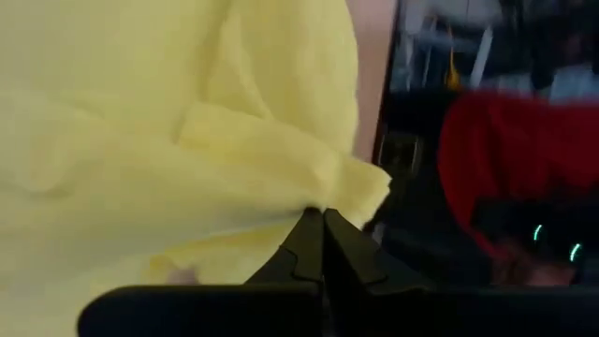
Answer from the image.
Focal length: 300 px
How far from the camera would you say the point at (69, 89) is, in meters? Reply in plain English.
The range from the camera to the point at (69, 89) is 0.143 m.
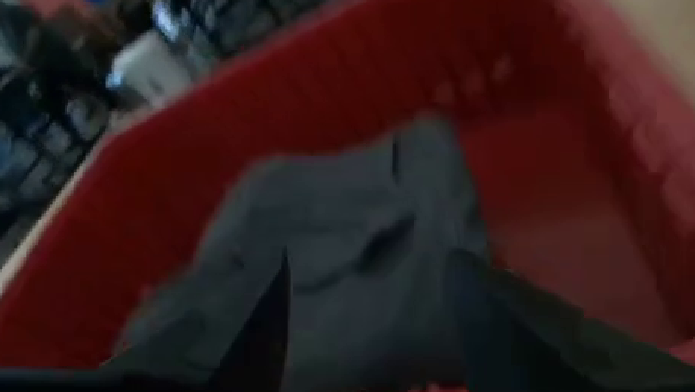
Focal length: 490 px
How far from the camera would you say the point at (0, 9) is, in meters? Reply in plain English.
The range from the camera to the point at (0, 9) is 3.321 m.
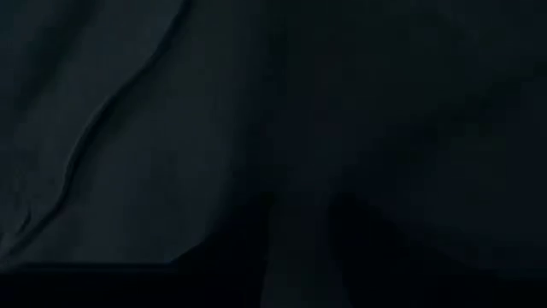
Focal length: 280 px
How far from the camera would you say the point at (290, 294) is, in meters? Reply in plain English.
The range from the camera to the point at (290, 294) is 0.110 m.
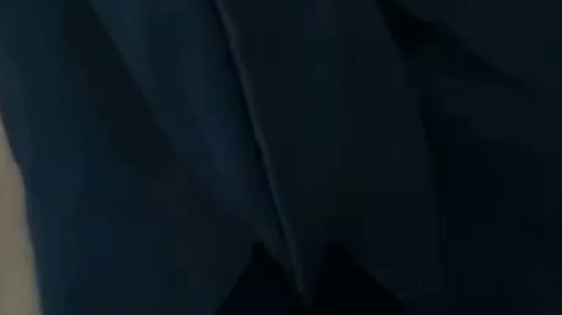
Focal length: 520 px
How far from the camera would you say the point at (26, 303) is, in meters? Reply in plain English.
The range from the camera to the point at (26, 303) is 0.286 m.
